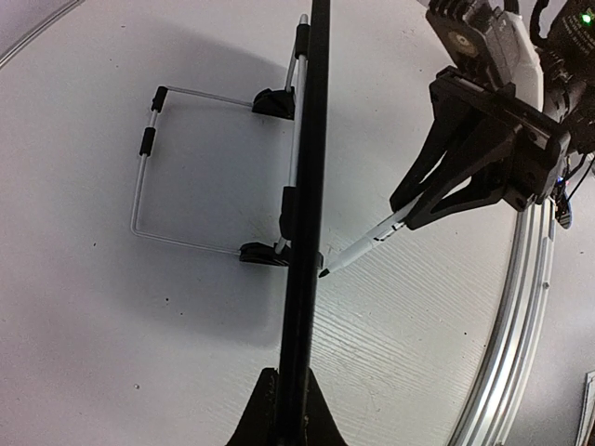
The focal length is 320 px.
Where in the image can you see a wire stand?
[149, 159]

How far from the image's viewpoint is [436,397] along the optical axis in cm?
28.4

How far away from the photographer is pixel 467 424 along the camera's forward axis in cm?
27.8

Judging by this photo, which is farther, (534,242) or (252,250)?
(534,242)

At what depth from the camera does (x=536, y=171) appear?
150mm

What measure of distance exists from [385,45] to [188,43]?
287 mm

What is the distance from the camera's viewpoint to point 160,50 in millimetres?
313

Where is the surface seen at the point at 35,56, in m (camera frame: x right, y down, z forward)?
(-0.314, -0.199, 0.268)

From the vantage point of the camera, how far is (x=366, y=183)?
0.332 meters

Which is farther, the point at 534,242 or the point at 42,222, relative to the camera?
the point at 534,242

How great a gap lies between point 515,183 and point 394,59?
323 mm

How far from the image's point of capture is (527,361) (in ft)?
1.044

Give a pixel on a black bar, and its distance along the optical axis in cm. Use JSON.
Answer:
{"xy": [309, 167], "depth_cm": 6.6}

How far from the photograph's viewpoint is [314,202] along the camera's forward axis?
6.5cm

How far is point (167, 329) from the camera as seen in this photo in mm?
240

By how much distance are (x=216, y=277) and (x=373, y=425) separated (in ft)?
0.696

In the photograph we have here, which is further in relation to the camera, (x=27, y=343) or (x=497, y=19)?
(x=27, y=343)

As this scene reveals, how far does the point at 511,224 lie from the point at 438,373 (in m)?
0.249

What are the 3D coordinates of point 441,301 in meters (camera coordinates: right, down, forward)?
(0.169, 0.094, 0.318)
